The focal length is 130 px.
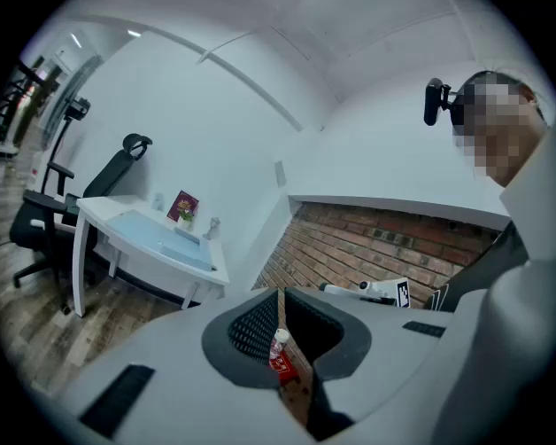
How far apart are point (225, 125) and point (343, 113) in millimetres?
1250

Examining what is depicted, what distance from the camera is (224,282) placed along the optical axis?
1.887 ft

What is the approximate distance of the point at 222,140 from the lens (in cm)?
93.8

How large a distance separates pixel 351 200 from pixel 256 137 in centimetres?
95.3

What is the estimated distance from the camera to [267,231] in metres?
1.108

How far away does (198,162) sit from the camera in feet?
2.934

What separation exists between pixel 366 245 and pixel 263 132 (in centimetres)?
119.9

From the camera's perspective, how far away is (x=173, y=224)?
78.2 centimetres

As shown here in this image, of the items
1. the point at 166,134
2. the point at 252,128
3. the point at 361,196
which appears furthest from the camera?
the point at 252,128

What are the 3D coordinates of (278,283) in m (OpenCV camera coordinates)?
(0.003, 0.426, 0.887)

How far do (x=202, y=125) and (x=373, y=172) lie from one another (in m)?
1.224

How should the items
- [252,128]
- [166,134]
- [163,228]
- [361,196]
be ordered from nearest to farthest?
[361,196] < [163,228] < [166,134] < [252,128]

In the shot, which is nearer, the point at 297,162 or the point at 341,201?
the point at 341,201

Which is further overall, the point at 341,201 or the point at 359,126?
the point at 359,126

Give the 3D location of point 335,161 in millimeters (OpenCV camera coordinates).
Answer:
(401, -421, 834)

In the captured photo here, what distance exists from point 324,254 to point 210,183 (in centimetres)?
97.4

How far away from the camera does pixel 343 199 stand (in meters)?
0.680

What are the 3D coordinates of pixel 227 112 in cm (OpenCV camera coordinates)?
(-42.9, -92.9, 89.4)

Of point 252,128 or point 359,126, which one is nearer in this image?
point 359,126

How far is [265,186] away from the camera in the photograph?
1.183 meters

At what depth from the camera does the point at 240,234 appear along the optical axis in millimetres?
1154

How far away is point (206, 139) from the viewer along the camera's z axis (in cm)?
88.2

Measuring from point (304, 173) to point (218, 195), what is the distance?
2.443ft
